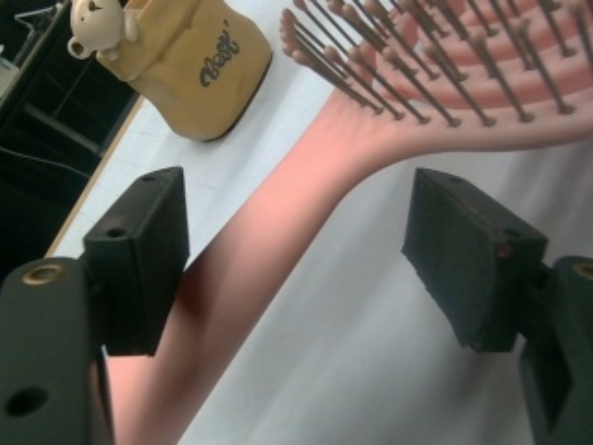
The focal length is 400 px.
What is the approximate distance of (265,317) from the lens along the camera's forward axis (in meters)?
0.16

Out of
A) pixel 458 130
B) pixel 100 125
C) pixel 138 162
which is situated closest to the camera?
pixel 458 130

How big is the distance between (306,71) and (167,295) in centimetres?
17.1

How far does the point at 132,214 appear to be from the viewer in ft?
0.26

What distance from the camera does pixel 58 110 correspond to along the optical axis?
145.3 centimetres

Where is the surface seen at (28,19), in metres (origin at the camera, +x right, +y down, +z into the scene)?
(-0.898, -0.680, 1.298)

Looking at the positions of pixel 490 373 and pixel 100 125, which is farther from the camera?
pixel 100 125

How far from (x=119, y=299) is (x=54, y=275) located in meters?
0.01

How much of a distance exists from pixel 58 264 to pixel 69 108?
66.34 inches

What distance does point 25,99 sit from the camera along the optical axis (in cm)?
100.0

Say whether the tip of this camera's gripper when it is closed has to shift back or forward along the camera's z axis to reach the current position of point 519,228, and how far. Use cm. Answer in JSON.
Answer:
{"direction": "back", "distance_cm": 3.1}

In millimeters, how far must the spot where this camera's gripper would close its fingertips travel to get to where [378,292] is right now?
46

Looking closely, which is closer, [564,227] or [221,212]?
[564,227]

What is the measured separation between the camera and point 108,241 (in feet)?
0.23

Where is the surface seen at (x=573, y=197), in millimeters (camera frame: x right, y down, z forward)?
(73, -7, 109)

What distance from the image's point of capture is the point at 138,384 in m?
0.09

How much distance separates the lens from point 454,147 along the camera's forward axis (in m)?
0.09

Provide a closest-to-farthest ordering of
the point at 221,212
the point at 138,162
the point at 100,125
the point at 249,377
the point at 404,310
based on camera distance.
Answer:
the point at 404,310 < the point at 249,377 < the point at 221,212 < the point at 138,162 < the point at 100,125

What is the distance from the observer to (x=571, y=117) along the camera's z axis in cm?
7.8

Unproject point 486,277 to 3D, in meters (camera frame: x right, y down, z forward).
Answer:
(0.035, 0.010, 0.077)

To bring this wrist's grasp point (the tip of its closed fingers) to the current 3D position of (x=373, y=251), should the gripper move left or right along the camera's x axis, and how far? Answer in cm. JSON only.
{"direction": "right", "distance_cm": 2.7}

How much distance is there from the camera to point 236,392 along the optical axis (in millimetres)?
153

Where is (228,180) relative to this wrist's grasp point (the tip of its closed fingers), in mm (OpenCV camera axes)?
(-38, -19, 118)

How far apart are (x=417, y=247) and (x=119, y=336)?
7.3cm

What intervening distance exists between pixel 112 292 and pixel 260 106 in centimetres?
18.6

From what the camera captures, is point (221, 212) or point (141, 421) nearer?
point (141, 421)
